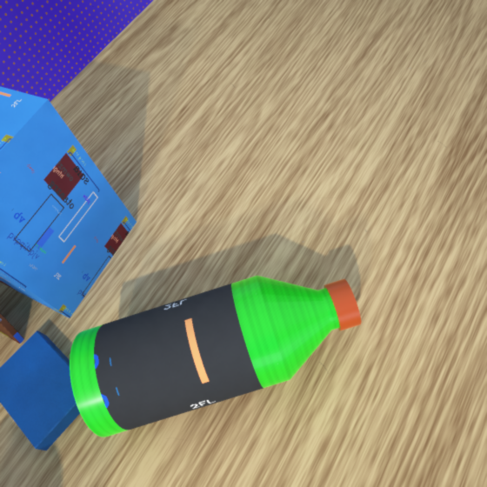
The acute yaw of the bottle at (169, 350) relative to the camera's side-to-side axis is 14°.
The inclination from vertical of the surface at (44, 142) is 0°.
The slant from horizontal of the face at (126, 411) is 60°.
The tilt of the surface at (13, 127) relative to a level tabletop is 0°.
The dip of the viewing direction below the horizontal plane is 58°.
